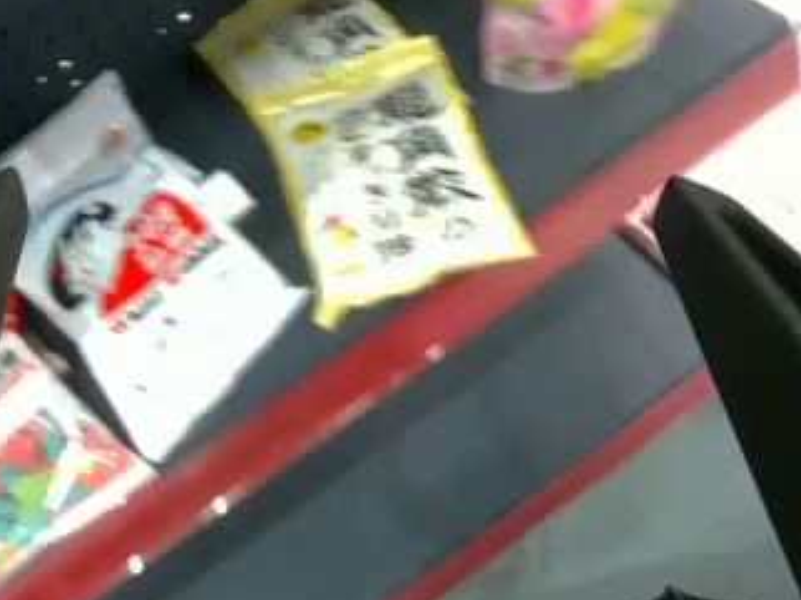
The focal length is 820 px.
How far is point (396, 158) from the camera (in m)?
0.53
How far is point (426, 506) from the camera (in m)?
0.82
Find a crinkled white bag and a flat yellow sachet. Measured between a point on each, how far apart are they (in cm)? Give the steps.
Crinkled white bag: at (152, 262), depth ≈ 50.9 cm
Flat yellow sachet: at (399, 173), depth ≈ 52.3 cm
Offset in the image plane ≈ 16.4 cm
Depth offset = 52.3 − 50.9 = 1.4 cm
Straight-line distance = √(offset in the image plane² + depth offset²) = √(16.4² + 1.4²) = 16.5 cm
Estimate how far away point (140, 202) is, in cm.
52.4
